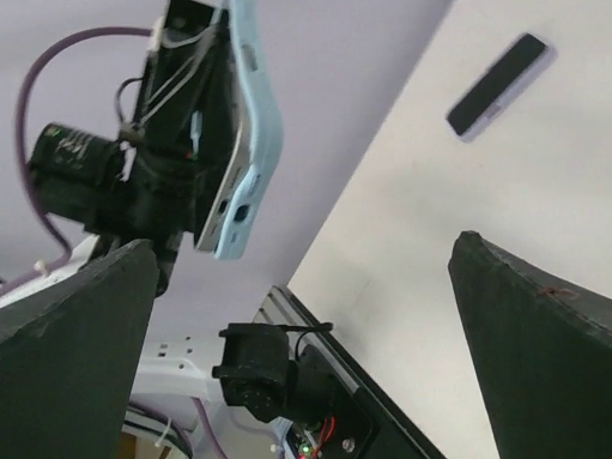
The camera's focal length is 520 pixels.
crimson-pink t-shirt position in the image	Not found
pixel of the case	(255, 130)
dark flat slab (x, y)	(498, 85)
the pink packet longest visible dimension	Not in the image
